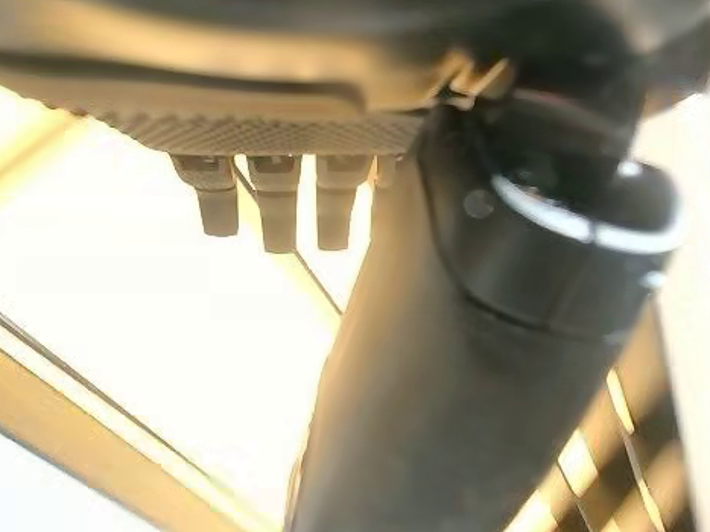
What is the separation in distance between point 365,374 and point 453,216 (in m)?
0.03

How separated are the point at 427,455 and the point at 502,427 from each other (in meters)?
0.01

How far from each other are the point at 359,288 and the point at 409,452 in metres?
0.03

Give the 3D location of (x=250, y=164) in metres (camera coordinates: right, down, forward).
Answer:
(-0.027, -0.026, 0.119)

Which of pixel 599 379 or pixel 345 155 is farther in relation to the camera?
pixel 345 155

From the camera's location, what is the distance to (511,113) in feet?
0.17

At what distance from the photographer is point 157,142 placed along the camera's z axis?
7.4 cm

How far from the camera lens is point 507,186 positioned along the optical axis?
0.05m

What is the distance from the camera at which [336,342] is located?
0.08 metres

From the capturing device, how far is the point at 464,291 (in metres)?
0.06

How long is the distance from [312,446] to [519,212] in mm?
60

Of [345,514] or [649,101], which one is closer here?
[649,101]

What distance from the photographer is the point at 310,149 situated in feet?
0.27

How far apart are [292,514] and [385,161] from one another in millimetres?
76

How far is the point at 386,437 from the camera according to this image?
73mm

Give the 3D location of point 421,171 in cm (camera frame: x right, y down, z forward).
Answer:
(0.8, -1.2, 5.9)

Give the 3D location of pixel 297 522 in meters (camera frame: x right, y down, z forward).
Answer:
(-0.012, 0.054, 0.094)

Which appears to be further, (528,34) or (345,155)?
(345,155)

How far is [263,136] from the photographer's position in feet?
0.24

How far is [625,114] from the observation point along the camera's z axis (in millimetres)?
52
